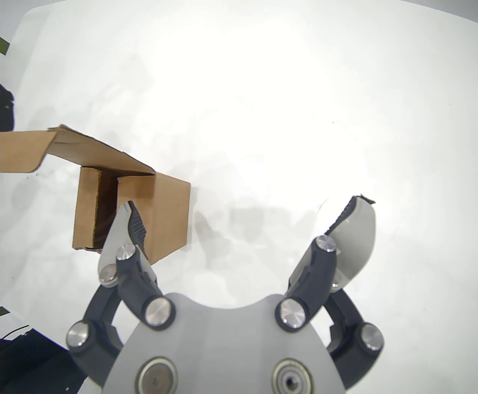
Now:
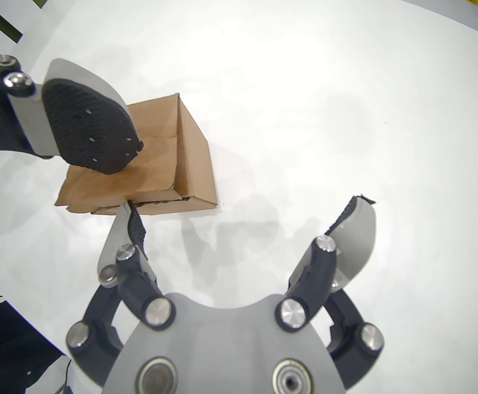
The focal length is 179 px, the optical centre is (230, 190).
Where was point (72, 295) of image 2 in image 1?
hidden
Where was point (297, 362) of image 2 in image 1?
on the gripper
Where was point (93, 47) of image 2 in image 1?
[61, 90]
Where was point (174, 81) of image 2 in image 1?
[141, 114]
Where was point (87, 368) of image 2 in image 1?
on the gripper
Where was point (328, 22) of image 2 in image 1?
[272, 30]
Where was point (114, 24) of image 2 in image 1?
[76, 64]
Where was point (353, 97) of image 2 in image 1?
[302, 102]
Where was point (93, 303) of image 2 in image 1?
on the gripper
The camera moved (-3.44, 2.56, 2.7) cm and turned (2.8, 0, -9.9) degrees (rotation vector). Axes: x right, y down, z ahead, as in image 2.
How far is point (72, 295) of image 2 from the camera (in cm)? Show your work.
In image 1: hidden, so can't triangulate
Depth by eye ≈ 20.7 cm
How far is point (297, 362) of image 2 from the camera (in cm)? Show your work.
In image 1: it moves with the camera, so can't triangulate
Depth by eye ≈ 4.8 cm
